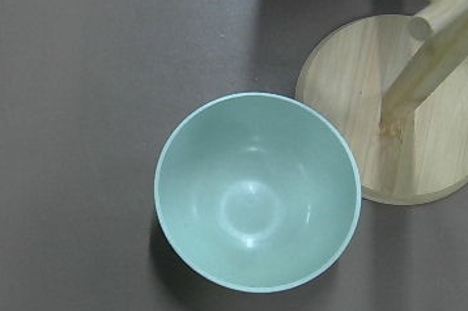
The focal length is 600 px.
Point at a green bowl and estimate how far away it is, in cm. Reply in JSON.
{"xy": [259, 194], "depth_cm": 44.1}
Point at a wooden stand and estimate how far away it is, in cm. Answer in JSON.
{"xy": [401, 84], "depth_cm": 40.7}
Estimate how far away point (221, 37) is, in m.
0.487
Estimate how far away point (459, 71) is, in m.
0.459
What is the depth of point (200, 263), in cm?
39.2
